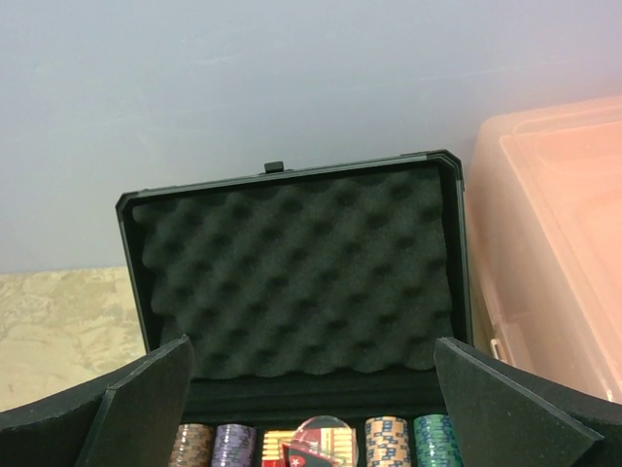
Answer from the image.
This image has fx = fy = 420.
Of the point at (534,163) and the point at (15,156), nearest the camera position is the point at (534,163).
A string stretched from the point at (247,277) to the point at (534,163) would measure 27.3cm.
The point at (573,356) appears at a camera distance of 25.6cm.
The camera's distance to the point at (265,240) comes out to 40.4cm.
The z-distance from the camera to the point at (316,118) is 43.0cm.
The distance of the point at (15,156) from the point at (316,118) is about 36.8cm.
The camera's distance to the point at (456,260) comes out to 37.6cm.
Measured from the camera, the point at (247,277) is 41.4cm away.
